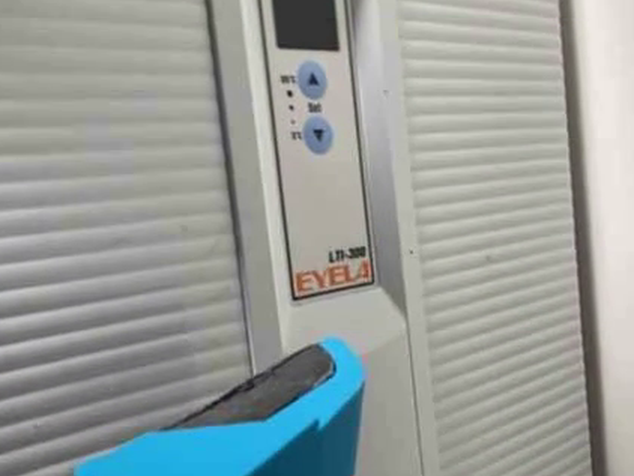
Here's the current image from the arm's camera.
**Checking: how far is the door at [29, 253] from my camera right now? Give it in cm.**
Approximately 13.8 centimeters.

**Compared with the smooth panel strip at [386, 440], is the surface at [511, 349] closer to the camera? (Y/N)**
N

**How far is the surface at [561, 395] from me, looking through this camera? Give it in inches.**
Somewhere near 9.4 inches.

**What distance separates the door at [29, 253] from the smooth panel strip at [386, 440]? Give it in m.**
I get 0.112 meters.

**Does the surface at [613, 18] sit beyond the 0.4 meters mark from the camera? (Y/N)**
N

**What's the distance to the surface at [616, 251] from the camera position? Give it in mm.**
Close to 242 millimeters.

